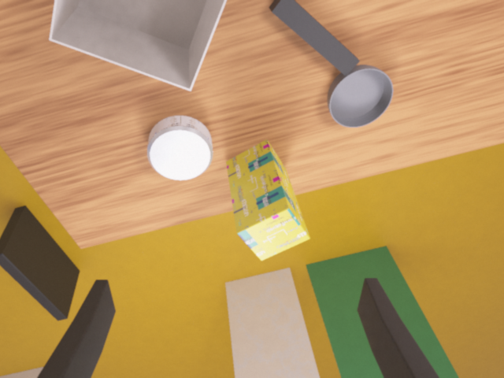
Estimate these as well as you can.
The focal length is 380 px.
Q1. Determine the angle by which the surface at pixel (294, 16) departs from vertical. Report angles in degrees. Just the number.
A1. 90

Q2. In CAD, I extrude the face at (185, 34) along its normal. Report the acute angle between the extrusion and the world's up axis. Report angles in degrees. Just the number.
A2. 0

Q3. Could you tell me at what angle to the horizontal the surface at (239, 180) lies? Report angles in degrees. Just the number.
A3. 90

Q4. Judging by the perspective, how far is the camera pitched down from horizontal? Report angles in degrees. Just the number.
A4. 50

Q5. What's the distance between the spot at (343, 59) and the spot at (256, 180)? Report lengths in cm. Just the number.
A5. 17.7

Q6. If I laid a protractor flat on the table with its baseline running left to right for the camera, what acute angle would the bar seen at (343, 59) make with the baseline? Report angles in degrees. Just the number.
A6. 40

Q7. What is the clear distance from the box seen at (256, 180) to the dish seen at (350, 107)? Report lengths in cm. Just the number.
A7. 9.0

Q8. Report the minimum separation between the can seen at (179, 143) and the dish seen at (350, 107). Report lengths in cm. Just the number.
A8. 15.7

